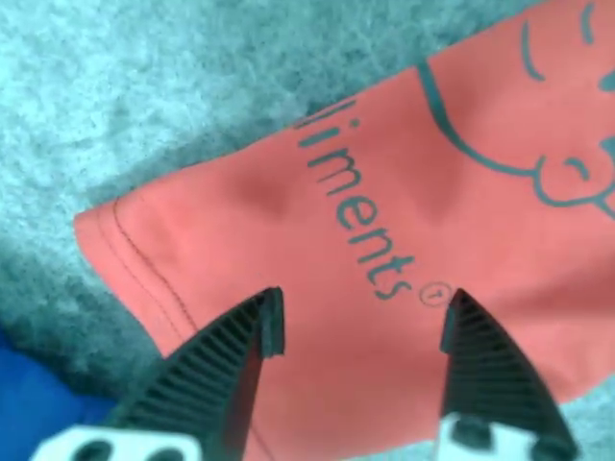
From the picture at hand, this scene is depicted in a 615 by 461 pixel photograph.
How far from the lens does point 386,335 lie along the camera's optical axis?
166 mm

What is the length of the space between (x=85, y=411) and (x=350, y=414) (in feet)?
0.329

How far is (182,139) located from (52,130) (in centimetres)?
3.9

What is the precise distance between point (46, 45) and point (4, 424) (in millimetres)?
116

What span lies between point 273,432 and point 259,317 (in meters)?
0.090

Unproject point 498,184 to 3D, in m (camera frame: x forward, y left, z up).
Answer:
(0.138, -0.061, 0.015)

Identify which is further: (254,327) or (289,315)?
(289,315)

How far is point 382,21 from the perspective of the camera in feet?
0.397

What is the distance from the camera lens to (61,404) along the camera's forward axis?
15.0 centimetres

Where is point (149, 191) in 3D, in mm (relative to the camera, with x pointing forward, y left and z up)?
(133, 48, 12)

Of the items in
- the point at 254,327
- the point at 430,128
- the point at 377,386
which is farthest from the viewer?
the point at 377,386

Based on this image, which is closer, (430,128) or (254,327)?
(254,327)

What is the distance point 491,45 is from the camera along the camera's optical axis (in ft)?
0.393

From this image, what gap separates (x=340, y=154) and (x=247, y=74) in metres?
0.036

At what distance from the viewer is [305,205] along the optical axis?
5.49 inches

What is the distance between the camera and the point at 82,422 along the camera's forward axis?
0.152 m

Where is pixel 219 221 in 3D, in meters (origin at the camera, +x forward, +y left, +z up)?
(0.139, 0.028, 0.003)

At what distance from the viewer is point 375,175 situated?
13.5 centimetres

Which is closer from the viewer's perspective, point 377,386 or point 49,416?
point 49,416

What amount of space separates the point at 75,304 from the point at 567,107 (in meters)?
0.179

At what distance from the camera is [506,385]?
0.088m

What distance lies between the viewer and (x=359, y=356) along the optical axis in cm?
17.1

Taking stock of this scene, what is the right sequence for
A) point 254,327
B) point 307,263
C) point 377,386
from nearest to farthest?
point 254,327
point 307,263
point 377,386
